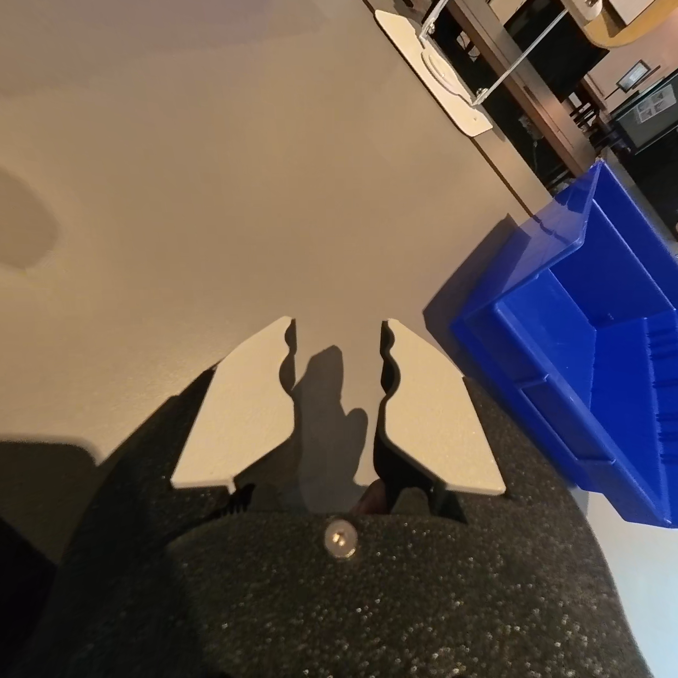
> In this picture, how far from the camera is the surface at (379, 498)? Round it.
~15 centimeters.
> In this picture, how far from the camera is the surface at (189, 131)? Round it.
~18 centimeters.
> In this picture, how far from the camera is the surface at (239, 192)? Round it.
~18 centimeters.
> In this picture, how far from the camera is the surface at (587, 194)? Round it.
~22 centimeters.
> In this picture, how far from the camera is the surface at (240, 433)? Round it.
~7 centimeters.
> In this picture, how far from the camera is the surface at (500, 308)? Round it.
~19 centimeters.
